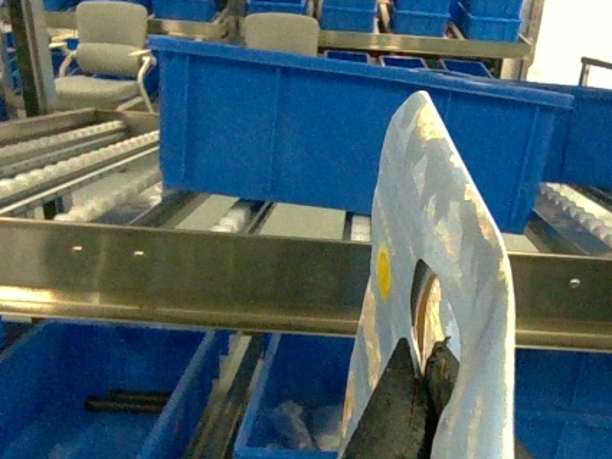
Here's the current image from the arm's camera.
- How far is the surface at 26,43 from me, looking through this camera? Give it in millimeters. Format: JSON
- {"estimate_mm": 1227}
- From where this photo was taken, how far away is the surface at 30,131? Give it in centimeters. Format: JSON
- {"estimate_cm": 120.5}
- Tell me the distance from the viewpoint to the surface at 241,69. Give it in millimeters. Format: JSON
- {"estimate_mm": 635}
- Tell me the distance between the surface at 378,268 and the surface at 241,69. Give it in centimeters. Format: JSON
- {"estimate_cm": 54.2}
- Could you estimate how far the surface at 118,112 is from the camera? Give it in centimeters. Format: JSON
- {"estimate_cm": 145.1}
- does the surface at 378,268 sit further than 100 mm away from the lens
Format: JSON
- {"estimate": true}
